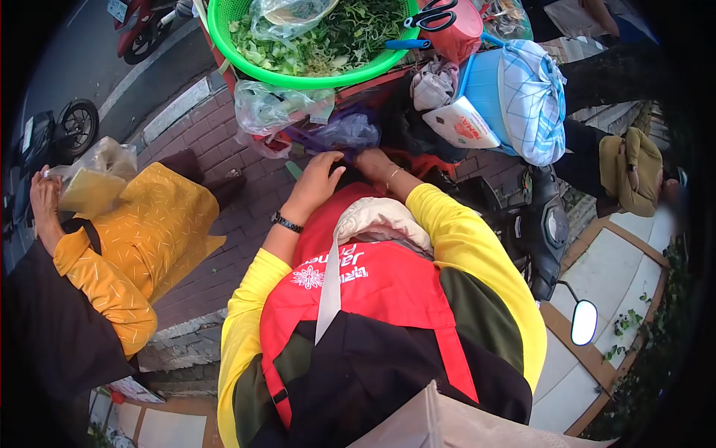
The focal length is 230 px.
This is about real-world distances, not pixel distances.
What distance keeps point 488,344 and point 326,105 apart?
0.397 m

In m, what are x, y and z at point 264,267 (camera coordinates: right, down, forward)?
(-0.157, 0.079, 0.374)

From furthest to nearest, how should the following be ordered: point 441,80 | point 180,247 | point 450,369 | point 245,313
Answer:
1. point 180,247
2. point 441,80
3. point 245,313
4. point 450,369

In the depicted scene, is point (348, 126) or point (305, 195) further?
point (348, 126)

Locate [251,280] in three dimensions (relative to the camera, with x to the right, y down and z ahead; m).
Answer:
(-0.181, 0.103, 0.368)

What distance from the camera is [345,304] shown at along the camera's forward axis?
246 mm

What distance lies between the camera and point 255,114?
306mm

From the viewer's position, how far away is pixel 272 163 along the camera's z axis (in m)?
1.251

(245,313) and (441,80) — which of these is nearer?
(245,313)

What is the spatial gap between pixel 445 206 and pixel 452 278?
0.693 ft

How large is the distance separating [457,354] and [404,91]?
19.56 inches

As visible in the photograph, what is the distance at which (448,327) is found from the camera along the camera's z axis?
18.6cm

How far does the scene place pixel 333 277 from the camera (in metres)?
0.277

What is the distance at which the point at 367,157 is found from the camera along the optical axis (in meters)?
0.545

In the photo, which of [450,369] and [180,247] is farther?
[180,247]

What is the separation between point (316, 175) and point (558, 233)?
26.49 inches

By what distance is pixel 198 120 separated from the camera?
1016 mm

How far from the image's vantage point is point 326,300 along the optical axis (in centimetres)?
25.8

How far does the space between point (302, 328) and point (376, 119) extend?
55.6cm

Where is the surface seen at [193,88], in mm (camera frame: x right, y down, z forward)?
(-948, -794, 931)

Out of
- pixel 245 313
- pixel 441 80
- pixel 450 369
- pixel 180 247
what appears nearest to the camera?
pixel 450 369

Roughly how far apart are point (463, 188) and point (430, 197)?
634mm

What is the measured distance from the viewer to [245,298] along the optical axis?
352mm
